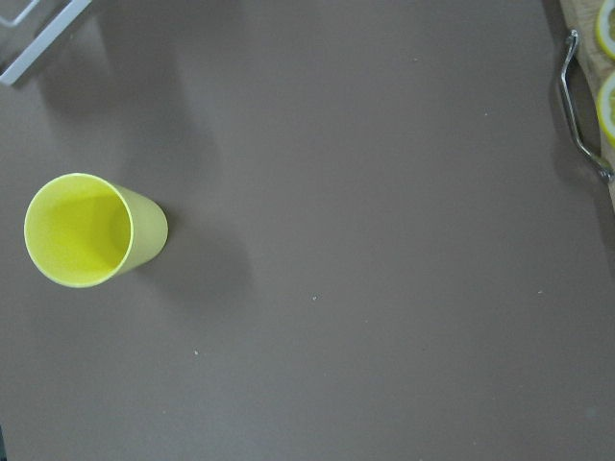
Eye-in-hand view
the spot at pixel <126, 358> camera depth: 37 centimetres
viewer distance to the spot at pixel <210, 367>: 36 centimetres
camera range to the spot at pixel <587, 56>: 32 centimetres
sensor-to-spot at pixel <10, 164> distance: 38 centimetres
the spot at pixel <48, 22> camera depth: 38 centimetres
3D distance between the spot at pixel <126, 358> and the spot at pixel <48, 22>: 29 centimetres
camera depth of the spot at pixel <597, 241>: 33 centimetres
